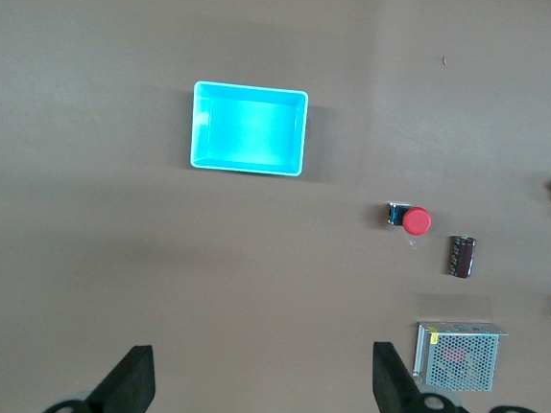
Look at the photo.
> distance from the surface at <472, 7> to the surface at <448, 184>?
25.6 centimeters
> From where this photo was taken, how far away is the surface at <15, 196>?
56.5 centimeters
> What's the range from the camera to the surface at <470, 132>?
55.2 centimeters
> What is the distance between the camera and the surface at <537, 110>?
54.7 centimeters
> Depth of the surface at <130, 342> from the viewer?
60.4 centimeters
